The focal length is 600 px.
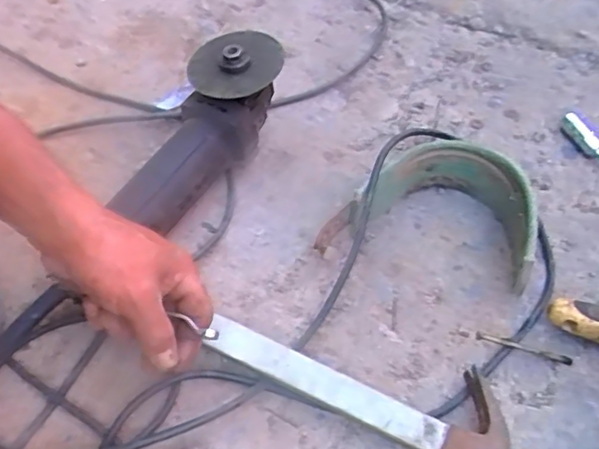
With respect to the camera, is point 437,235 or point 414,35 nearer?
point 437,235

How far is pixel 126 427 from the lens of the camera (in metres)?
0.459

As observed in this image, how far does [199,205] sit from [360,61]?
0.280 m

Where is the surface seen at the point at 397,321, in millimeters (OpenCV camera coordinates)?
(86, 85, 527)

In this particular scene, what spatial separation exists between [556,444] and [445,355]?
10.5cm

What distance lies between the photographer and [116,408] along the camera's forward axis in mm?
466

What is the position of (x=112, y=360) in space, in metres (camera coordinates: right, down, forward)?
(-0.158, 0.115, 0.498)

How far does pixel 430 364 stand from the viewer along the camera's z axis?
0.509 m

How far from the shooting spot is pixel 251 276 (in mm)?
544

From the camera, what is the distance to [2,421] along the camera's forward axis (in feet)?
1.499

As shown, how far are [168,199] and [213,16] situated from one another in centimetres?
34.8

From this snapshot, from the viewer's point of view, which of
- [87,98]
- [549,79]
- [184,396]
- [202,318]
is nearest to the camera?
[202,318]

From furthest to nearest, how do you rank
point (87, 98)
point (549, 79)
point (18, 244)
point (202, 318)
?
1. point (549, 79)
2. point (87, 98)
3. point (18, 244)
4. point (202, 318)

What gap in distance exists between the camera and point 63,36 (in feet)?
2.336

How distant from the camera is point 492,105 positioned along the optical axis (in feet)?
2.256

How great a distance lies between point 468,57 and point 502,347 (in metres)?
0.382

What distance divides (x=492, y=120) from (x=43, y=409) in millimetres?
537

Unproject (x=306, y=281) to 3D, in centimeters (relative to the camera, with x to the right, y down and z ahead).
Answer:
(0.6, 5.3, 54.8)

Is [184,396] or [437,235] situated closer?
[184,396]

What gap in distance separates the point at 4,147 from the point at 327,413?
31.0 centimetres

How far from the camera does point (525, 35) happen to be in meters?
0.771

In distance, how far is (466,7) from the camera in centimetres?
79.2

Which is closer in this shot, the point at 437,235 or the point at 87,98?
the point at 437,235
